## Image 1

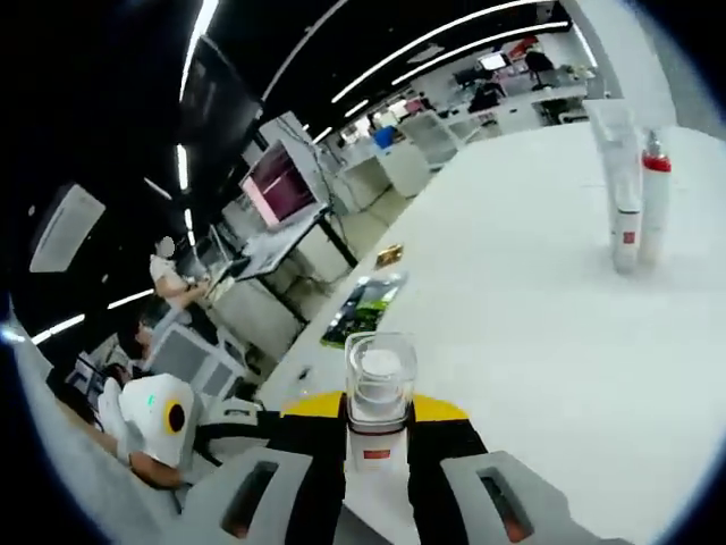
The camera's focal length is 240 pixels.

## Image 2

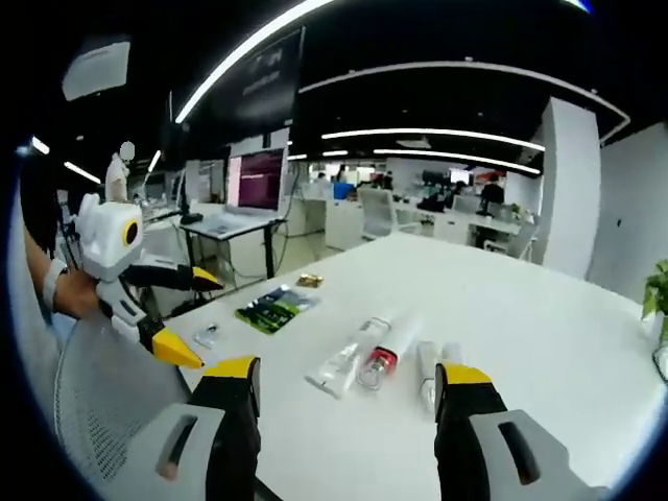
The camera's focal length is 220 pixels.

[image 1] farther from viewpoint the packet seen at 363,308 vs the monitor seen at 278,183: the monitor
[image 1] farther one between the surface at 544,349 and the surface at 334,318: the surface at 334,318
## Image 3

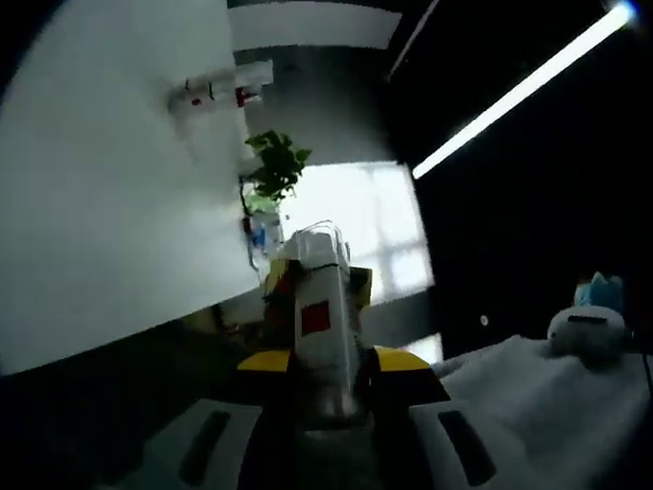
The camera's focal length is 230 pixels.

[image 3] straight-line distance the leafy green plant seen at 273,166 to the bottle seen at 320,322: 119.5 cm
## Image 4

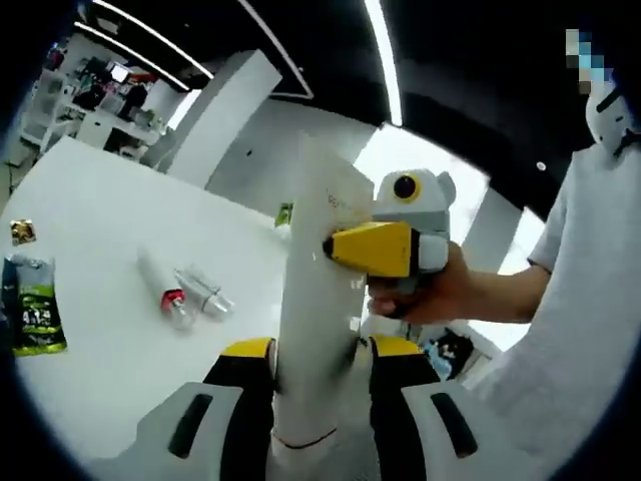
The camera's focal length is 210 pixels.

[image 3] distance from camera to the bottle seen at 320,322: 10.0 cm
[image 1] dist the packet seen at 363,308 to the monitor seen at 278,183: 49.4 cm
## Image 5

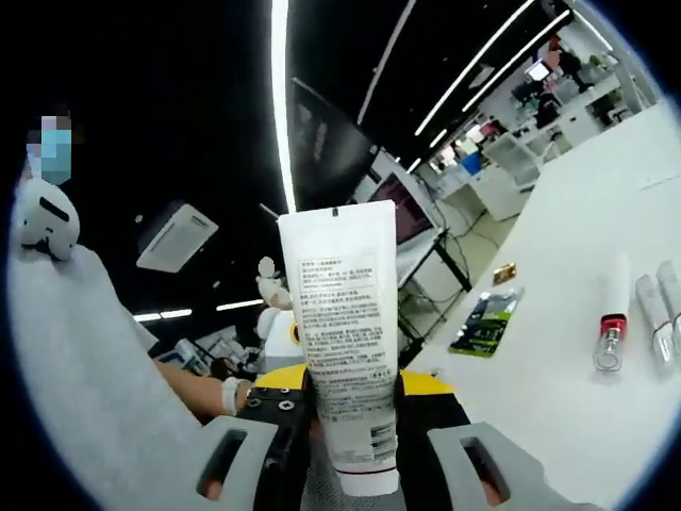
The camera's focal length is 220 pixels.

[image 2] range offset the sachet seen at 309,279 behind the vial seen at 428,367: 31.1 cm
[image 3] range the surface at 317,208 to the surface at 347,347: 260.7 cm
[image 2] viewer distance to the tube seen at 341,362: 30.3 cm
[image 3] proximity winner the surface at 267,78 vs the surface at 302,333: the surface at 302,333
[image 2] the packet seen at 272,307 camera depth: 42.7 cm
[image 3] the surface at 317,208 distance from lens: 265.2 cm
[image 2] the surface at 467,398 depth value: 6.5 cm
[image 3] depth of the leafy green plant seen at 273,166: 117.2 cm
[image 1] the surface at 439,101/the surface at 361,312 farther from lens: the surface at 439,101
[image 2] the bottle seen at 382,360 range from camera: 27.7 cm
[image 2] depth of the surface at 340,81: 256.9 cm
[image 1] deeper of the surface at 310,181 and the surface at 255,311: the surface at 255,311
